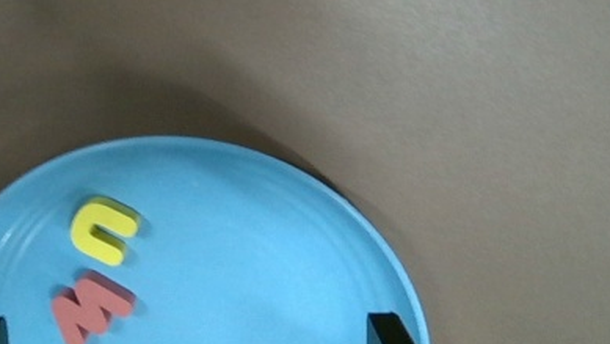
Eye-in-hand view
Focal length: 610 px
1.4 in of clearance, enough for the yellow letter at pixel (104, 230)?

Yes.

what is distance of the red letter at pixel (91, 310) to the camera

24.8 cm or so.

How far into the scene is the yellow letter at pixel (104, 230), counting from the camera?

24.5 cm from the camera.

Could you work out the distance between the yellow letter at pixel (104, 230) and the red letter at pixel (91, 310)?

About 3.4 cm, straight-line.

